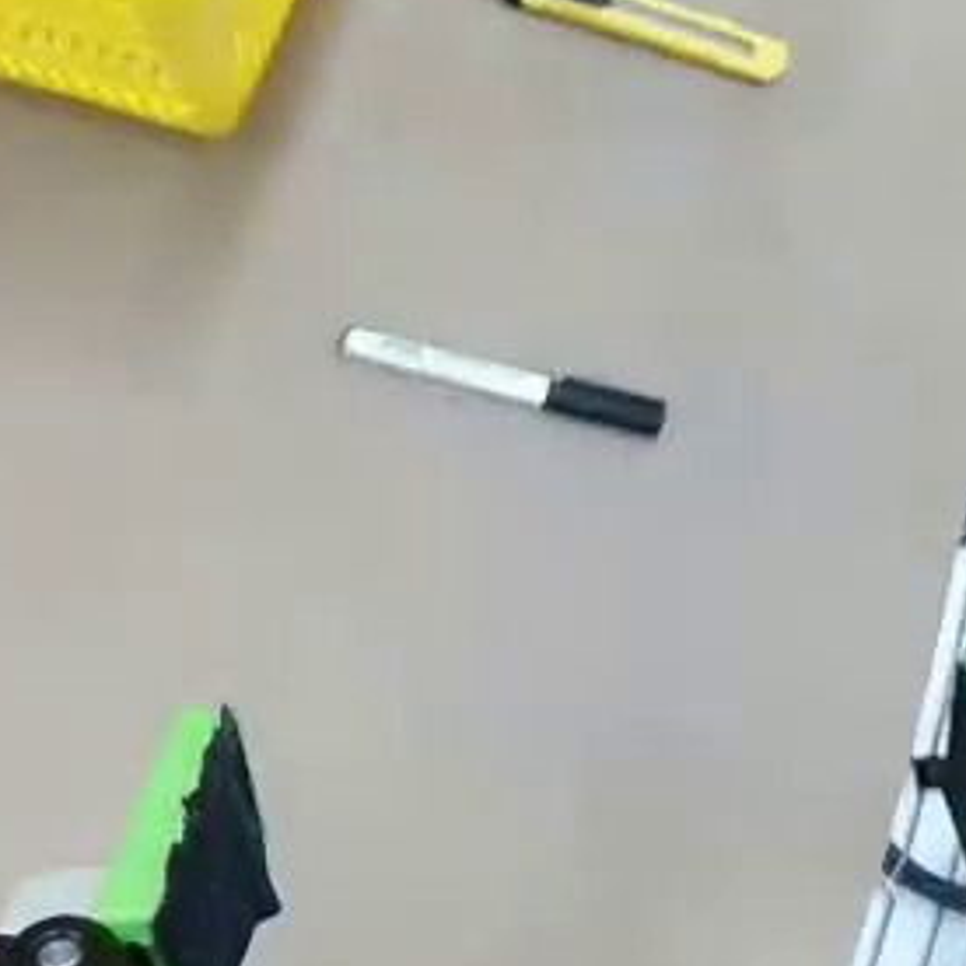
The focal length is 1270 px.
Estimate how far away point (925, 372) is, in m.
0.544
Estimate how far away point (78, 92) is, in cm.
52.7
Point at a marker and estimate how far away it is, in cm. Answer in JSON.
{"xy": [561, 397], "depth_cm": 51.7}
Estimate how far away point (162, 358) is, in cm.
51.7
